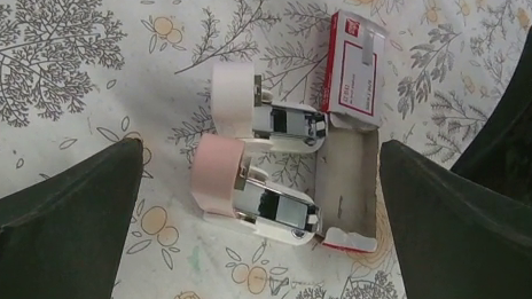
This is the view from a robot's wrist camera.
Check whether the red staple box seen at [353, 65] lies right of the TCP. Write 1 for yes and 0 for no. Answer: 1
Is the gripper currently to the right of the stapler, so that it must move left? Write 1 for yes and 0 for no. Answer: 1
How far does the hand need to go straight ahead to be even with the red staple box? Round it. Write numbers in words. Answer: Four inches.
